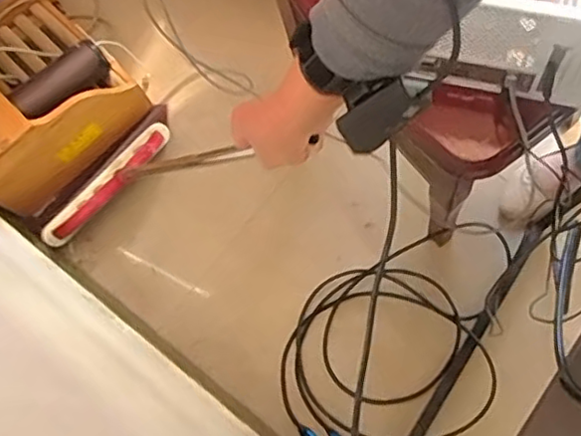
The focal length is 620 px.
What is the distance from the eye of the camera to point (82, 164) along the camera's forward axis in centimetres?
118.3

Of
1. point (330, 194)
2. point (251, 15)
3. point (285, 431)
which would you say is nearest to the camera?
point (285, 431)

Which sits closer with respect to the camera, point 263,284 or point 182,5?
point 263,284

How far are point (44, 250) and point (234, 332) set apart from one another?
35.3 cm

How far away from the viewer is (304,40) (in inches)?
16.87

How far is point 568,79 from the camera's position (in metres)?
0.626

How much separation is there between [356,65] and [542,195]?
73.3cm

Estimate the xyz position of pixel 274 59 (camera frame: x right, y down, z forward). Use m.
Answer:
(-0.032, -0.325, 1.267)

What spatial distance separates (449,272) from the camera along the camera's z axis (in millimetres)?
1055

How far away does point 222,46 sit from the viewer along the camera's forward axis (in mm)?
1265

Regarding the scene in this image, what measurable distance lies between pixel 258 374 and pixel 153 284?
0.250 metres

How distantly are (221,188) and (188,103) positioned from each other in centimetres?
18.4

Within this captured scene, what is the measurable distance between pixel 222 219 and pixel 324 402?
1.203 feet

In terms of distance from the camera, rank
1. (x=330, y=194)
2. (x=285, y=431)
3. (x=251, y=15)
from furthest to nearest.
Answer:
(x=251, y=15), (x=330, y=194), (x=285, y=431)

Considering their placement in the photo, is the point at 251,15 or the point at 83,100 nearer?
the point at 83,100

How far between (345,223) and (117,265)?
0.414 m

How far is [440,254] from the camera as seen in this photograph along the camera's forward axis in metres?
1.066

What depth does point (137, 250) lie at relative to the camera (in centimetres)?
115.7

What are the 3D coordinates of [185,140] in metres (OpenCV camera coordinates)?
(-0.188, -0.142, 1.161)

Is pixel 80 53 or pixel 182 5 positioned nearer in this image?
pixel 80 53

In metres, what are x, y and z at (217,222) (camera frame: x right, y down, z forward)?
(-0.129, 0.006, 1.156)

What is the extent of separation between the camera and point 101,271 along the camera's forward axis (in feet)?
3.814

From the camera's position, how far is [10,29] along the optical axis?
3.944ft
